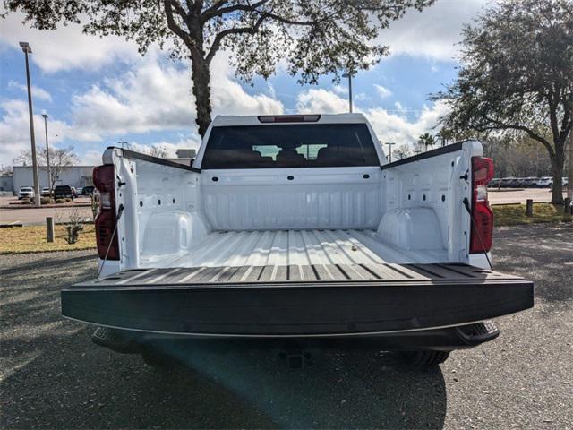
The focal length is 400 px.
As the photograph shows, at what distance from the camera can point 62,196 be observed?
4162 centimetres

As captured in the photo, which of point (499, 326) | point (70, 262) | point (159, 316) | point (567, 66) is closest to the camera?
point (159, 316)

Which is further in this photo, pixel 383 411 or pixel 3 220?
pixel 3 220

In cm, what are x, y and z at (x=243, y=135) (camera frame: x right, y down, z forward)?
(-50, -93, 470)

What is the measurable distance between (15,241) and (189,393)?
34.7ft

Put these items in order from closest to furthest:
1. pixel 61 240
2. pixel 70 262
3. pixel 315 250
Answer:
pixel 315 250
pixel 70 262
pixel 61 240

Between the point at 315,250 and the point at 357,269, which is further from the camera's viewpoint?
the point at 315,250

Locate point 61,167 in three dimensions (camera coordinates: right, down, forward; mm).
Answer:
(-29902, -6242, 53062)

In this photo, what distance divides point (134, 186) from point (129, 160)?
7.1 inches

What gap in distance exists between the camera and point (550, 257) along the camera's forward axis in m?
7.86

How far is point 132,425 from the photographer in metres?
2.54

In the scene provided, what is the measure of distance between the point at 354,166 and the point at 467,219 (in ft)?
6.60

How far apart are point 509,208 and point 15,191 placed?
3215 inches

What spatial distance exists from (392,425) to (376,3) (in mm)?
10364

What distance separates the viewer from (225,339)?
211cm

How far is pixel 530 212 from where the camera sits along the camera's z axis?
1577 cm

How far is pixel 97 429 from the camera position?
2.51 m

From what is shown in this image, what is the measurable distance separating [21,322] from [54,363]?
1.42 meters

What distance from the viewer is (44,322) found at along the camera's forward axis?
4.50 meters

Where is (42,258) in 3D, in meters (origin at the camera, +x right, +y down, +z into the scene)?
(-5.25, 0.93, 8.59)

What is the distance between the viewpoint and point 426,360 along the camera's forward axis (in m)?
3.13

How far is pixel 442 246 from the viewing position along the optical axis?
2.98 metres

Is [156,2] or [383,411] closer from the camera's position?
[383,411]
